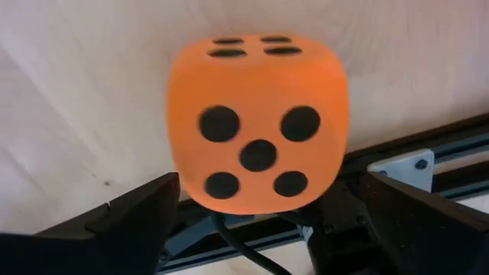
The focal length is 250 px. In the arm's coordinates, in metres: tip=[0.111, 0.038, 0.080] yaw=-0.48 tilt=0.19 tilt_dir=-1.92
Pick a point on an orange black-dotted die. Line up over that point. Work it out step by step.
Orange black-dotted die: pixel (258, 153)
Spot straight below the gripper: (268, 176)
Error right in the image ≈ -0.006 m
Error up in the image ≈ 0.013 m
Image right, in the arm's axes = (cos(yaw), sin(yaw)) = (cos(-0.48), sin(-0.48)) = (0.887, -0.462)
Image up, in the arm's axes = (-sin(yaw), cos(yaw)) = (0.462, 0.887)
Move = error right * image right + error up * image up = -0.006 * (0.887, -0.462) + 0.013 * (0.462, 0.887) = (0.001, 0.014) m
Target = tip + move = (0.111, 0.038) + (0.001, 0.014) = (0.112, 0.052) m
Distance to move = sqrt(0.001^2 + 0.014^2) = 0.014 m
Lined up already (within 0.02 m)? 0.014 < 0.02, so yes
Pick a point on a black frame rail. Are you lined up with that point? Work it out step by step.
Black frame rail: pixel (452, 143)
Spot straight below the gripper: (268, 176)
Error right in the image ≈ 0.151 m
Error up in the image ≈ -0.028 m (measured parallel to the ground, though from here the point appears above the landing spot)
Image right, in the arm's axes = (cos(yaw), sin(yaw)) = (cos(-0.48), sin(-0.48)) = (0.887, -0.462)
Image up, in the arm's axes = (-sin(yaw), cos(yaw)) = (0.462, 0.887)
Move = error right * image right + error up * image up = 0.151 * (0.887, -0.462) + (-0.028) * (0.462, 0.887) = (0.121, -0.095) m
Target = tip + move = (0.111, 0.038) + (0.121, -0.095) = (0.232, -0.057) m
Distance to move = sqrt(0.121^2 + (-0.095)^2) = 0.154 m
Lined up (within 0.02 m)? 0.154 >= 0.02, so no
